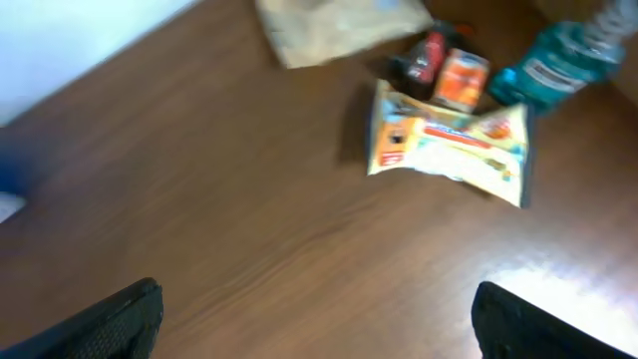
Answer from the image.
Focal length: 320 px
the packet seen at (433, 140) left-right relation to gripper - Right.
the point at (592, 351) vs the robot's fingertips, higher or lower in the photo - Lower.
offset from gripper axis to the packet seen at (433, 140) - Right 138 millimeters, then down 48 millimeters.
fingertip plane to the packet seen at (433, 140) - 302 millimeters.
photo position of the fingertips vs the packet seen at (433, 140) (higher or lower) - Lower.
